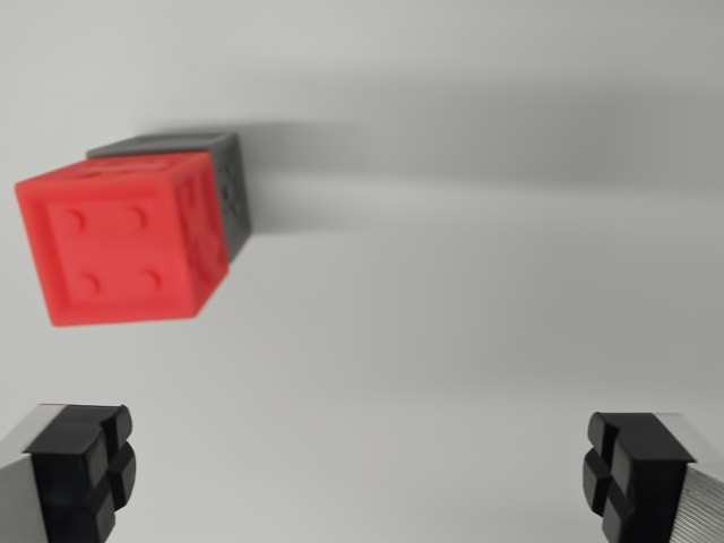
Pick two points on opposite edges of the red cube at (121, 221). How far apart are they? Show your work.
Actual size ≈ 6.6 cm
Edges: (117, 159), (129, 320)
Size in pixels = √((129 − 117)² + (320 − 159)²) = 161 px
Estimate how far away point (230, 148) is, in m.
0.28
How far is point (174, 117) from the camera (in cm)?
29.3
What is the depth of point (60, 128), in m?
0.30
